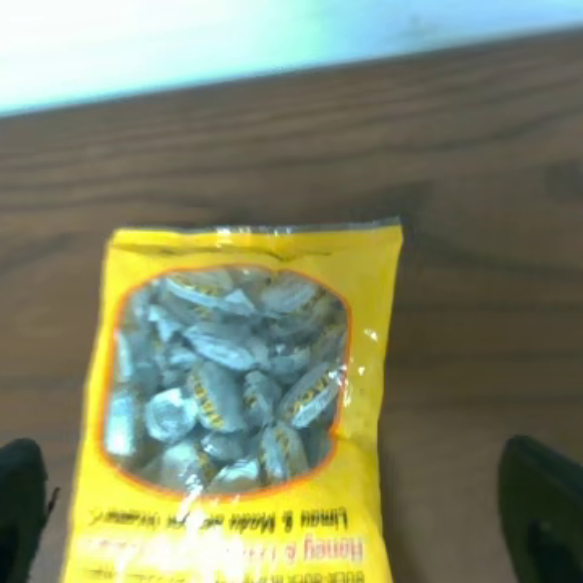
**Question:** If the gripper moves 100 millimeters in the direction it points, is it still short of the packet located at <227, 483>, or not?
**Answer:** no

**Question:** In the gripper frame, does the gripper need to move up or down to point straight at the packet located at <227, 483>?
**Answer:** down

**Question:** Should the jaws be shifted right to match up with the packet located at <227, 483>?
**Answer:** no

